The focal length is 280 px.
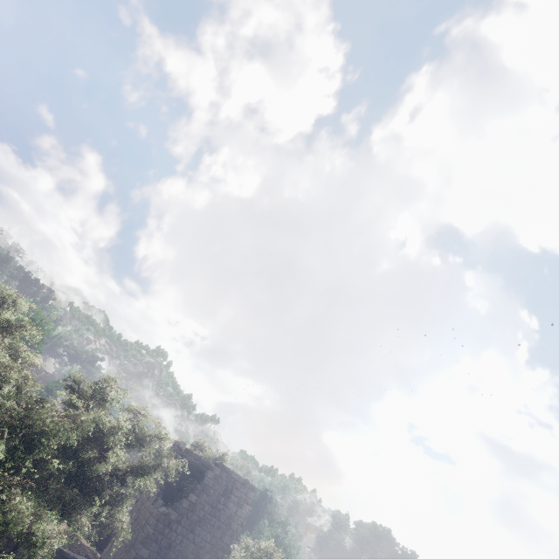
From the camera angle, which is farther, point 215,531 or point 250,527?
point 250,527

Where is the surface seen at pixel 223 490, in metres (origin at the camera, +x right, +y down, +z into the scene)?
(-4.12, 15.41, 20.42)

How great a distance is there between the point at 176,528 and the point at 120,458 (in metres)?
10.4

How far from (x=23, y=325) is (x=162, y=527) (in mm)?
14940

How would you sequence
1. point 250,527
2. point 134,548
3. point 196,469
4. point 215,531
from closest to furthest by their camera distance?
point 134,548 < point 215,531 < point 196,469 < point 250,527

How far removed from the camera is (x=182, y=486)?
25219 millimetres

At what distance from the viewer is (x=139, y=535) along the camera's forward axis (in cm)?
1789

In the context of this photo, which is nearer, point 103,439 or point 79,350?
point 103,439

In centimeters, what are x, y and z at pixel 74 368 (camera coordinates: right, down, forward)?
(-4942, 2139, 6744)

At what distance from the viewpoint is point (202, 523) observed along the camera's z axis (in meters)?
19.0

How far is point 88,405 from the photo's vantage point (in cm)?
1259

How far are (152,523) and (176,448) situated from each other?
5.73 meters

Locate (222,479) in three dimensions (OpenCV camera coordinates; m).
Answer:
(-4.22, 14.80, 20.64)

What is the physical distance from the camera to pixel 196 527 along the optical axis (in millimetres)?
18719

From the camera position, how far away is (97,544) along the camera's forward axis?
26.5m

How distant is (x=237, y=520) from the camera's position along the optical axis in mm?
20250

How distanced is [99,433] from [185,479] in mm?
16615

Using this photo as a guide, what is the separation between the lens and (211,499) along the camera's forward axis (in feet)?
65.1

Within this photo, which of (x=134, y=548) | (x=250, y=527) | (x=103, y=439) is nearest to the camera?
(x=103, y=439)

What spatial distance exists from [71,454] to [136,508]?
1443cm

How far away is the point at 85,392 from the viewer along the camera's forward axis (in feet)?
41.1

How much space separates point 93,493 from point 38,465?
3348 millimetres
